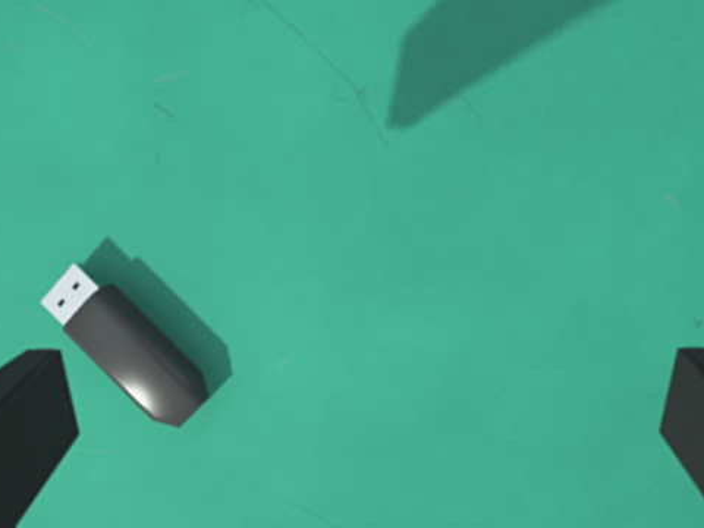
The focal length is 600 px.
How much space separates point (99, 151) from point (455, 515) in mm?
128

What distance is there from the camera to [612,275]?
0.444 feet

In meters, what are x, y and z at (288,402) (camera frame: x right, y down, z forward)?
(-0.016, 0.035, 0.155)

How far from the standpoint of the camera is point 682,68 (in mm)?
126

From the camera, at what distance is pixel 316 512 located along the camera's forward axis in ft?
0.52

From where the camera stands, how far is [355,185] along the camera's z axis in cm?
14.3

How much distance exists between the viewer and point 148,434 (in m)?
0.16

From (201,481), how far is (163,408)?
0.087 feet

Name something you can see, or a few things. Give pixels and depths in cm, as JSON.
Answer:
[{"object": "plug", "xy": [128, 346], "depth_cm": 14.9}]

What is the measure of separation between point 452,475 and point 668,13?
11.6 cm

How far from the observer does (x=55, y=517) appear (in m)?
0.17

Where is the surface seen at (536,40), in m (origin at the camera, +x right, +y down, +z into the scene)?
(0.040, -0.049, 0.131)

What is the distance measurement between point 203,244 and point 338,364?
45 millimetres

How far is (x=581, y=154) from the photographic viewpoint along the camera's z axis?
0.435 ft

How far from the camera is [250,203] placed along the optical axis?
148mm
